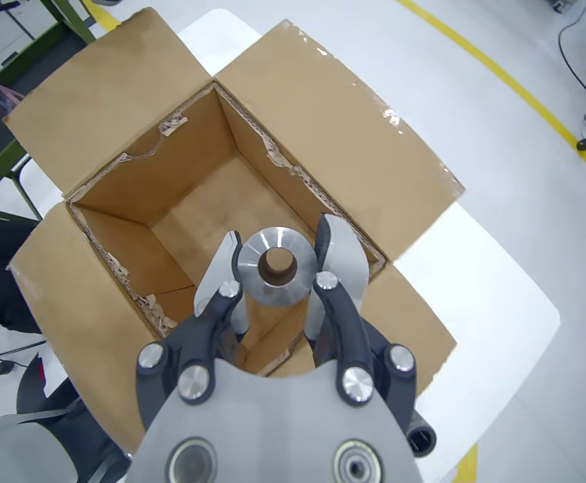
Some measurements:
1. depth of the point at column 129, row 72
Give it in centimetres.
24.2
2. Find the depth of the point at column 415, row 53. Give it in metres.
1.260
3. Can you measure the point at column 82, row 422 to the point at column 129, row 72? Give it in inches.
34.6
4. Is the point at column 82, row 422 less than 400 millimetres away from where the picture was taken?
No.
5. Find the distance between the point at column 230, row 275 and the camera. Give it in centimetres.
9.6
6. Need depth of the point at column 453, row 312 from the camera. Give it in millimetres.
364
